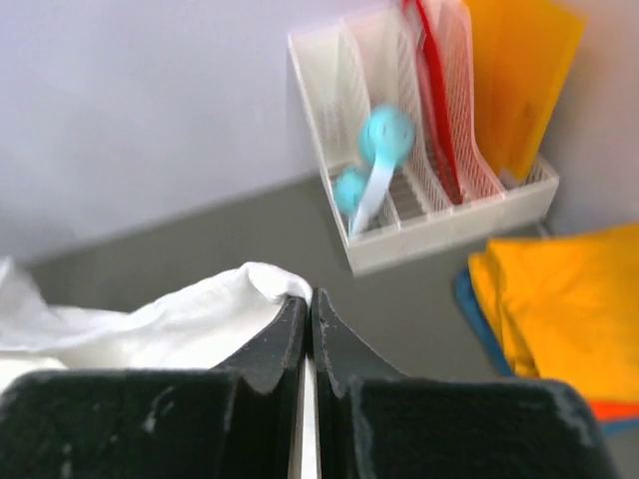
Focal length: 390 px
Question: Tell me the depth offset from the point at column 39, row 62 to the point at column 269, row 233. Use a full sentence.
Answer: With the point at column 39, row 62 set to zero depth, the point at column 269, row 233 sits at 203 mm.

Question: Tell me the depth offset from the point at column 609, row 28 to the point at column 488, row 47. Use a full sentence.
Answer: With the point at column 609, row 28 set to zero depth, the point at column 488, row 47 sits at 83 mm.

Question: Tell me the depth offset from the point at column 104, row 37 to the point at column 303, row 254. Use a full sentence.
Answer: With the point at column 104, row 37 set to zero depth, the point at column 303, row 254 sits at 165 mm.

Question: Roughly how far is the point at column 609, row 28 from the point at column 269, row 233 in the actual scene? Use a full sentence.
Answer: The distance separating the point at column 609, row 28 and the point at column 269, row 233 is roughly 563 mm.

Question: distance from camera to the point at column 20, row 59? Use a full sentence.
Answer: The point at column 20, row 59 has a depth from the camera of 519 mm.

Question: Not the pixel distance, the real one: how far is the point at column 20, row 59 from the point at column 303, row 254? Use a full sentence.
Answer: Measured in 3D, the distance from the point at column 20, row 59 to the point at column 303, row 254 is 488 mm.

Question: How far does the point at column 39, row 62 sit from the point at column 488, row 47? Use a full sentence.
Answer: The point at column 39, row 62 lies at a distance from the point at column 488, row 47 of about 616 mm.

